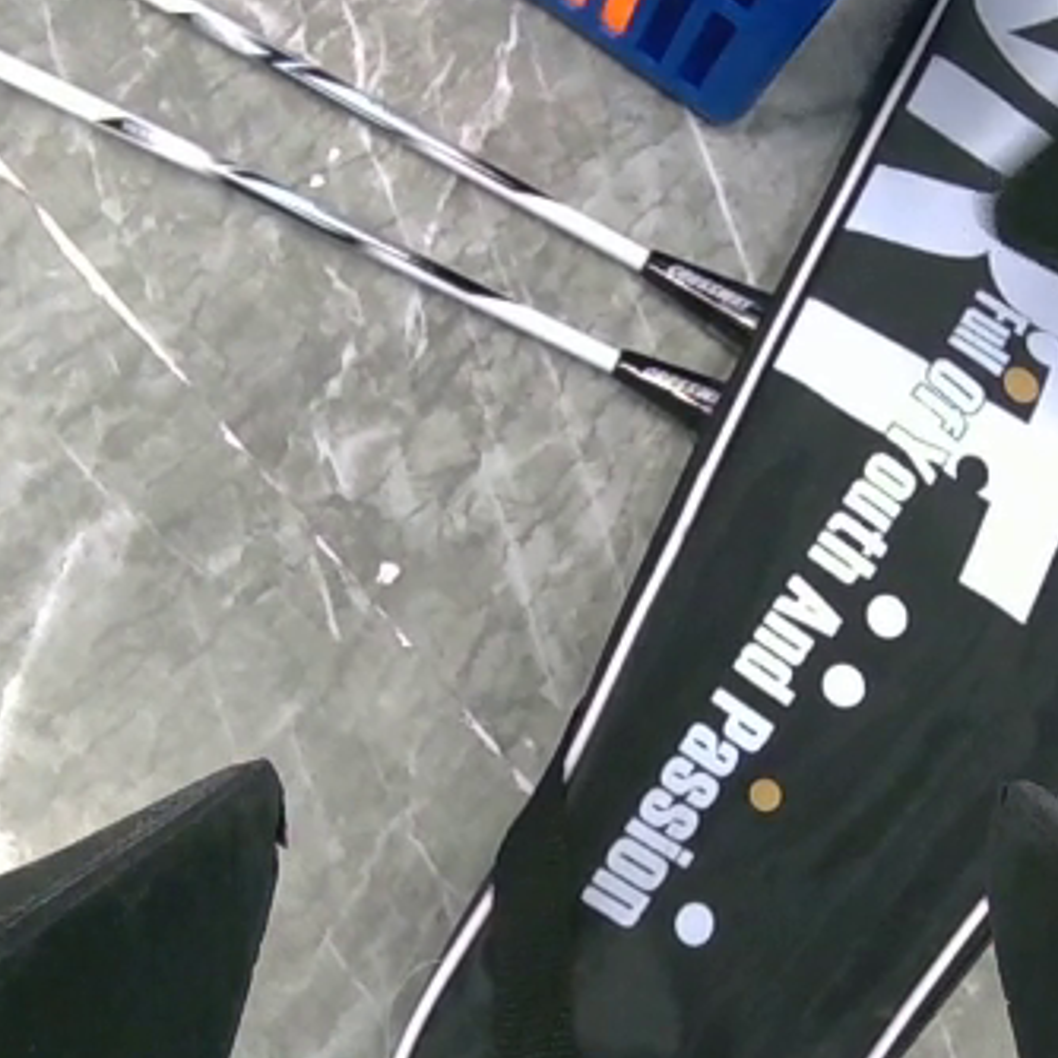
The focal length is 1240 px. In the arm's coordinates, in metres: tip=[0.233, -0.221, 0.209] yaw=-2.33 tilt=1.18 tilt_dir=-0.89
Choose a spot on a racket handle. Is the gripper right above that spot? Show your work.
Racket handle: at (717, 299)
Spot straight below the gripper: (438, 912)
Gap right in the image ~ 0.068 m
Gap up in the image ~ 0.182 m
Image right, in the arm's axes = (cos(yaw), sin(yaw)) = (cos(-2.33), sin(-2.33)) = (-0.688, -0.725)
Image up, in the arm's axes = (-sin(yaw), cos(yaw)) = (0.725, -0.688)
Move = gap right * image right + gap up * image up = 0.068 * (-0.688, -0.725) + 0.182 * (0.725, -0.688) = (0.085, -0.175) m
Goal = tip + move = (0.233, -0.221) + (0.085, -0.175) = (0.318, -0.396) m
Length of the move = sqrt(0.085**2 + (-0.175)**2) = 0.195 m
Lined up (within 0.02 m)? 0.195 >= 0.02, so no
